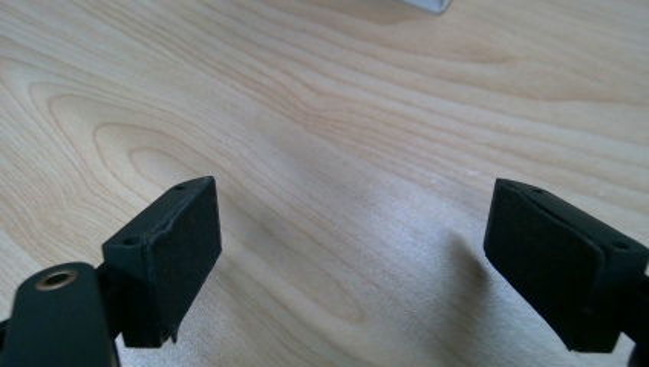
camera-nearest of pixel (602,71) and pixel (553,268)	Pixel (553,268).
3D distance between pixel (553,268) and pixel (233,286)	3 in.
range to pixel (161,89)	6 in.
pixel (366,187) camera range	5 in.
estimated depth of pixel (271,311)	4 in.
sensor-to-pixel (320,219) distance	4 in.
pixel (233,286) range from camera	4 in.
